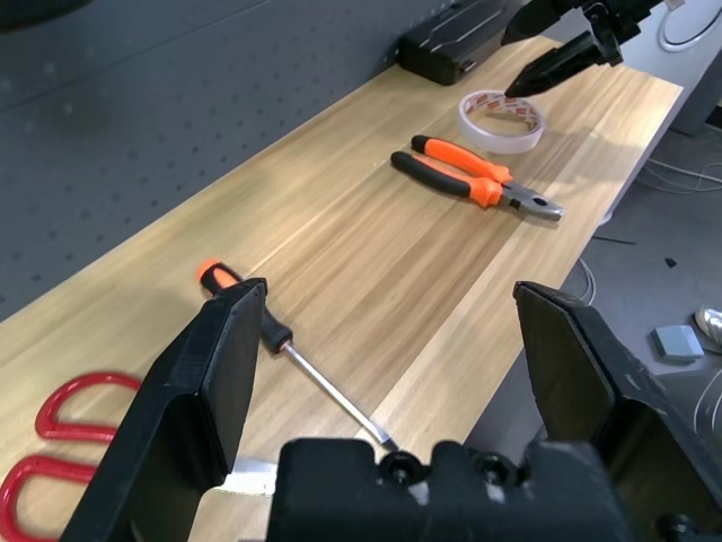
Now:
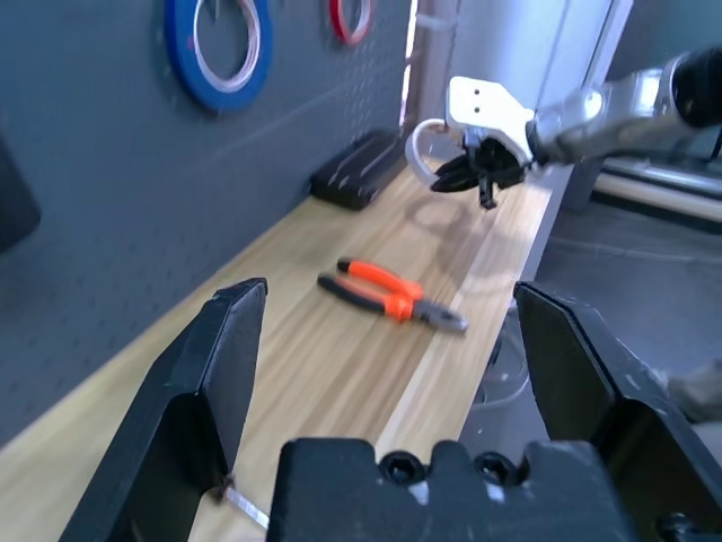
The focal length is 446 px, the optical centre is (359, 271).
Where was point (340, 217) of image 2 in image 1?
[427, 89]
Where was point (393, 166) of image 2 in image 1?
[495, 37]
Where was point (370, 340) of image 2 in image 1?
[449, 219]
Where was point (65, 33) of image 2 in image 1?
out of view
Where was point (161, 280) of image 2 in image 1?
[232, 129]
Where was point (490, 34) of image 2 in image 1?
out of view
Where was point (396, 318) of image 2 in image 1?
[481, 203]
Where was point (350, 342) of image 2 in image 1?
[425, 221]
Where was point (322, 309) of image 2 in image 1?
[395, 185]
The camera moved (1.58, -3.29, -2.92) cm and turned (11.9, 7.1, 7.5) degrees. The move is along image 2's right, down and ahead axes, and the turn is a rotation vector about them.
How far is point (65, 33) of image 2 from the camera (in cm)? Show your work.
In image 1: out of view, so can't triangulate
Depth ≈ 27.1 cm
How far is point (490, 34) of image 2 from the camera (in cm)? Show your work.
In image 1: out of view, so can't triangulate
Depth ≈ 88.9 cm
